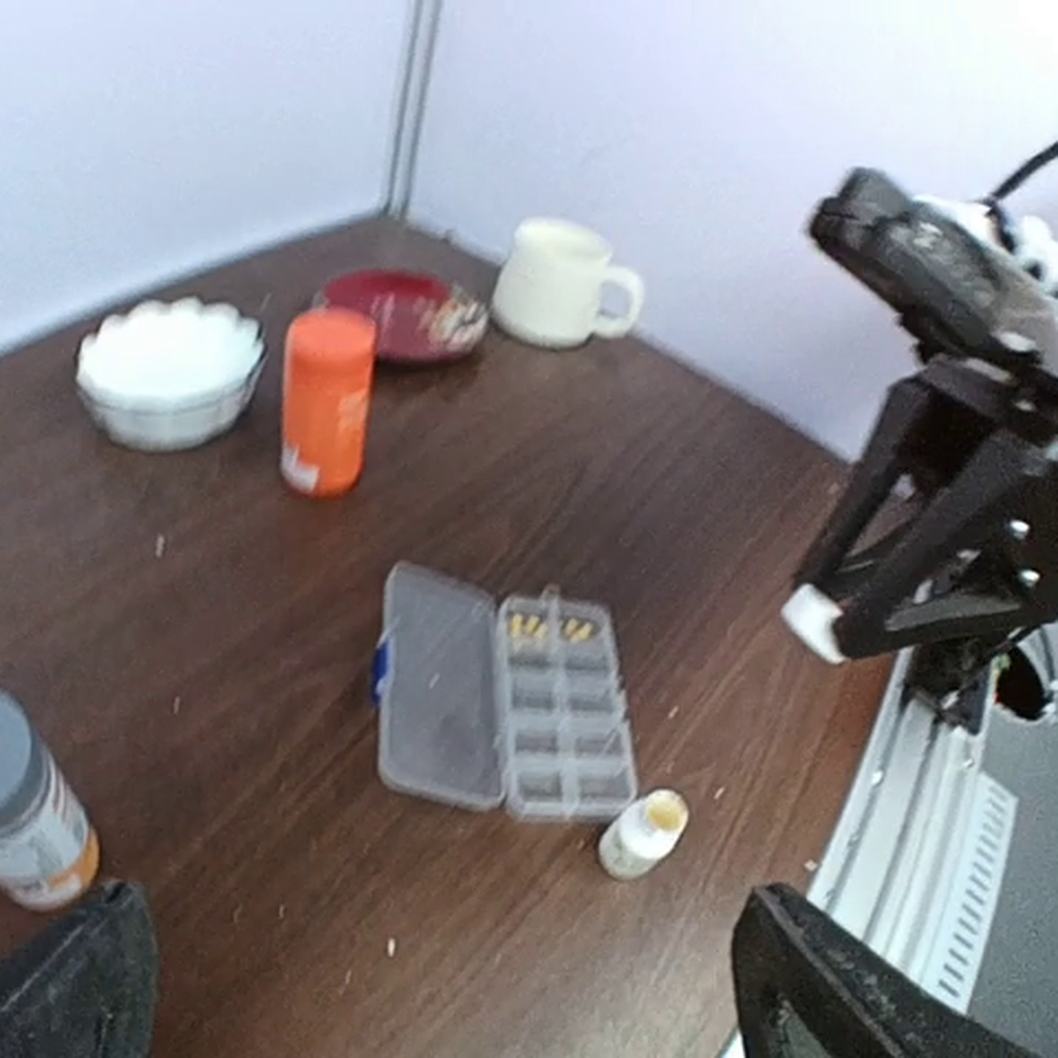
Suppose a toy car drives from the scalloped bowl @ <168, 371> straight to the photo's left side. Does it have to cross the middle of the photo?
no
If a vertical line swept across the image from right to left, which would it hit last: the orange bottle @ <327, 397> or the mug?
the orange bottle
A vertical partition drawn in the image halfway between the mug and the orange bottle @ <327, 397> splits the picture in two. Which part holds the orange bottle @ <327, 397>: right or left?
left
Suppose a sound pulse were emitted from the camera. Which would it hit sooner, the orange bottle @ <327, 397> or the mug?
the orange bottle
If the rule is 'grab the mug unless it is closer to the camera than the orange bottle @ <327, 397>', should the mug be grabbed?
yes
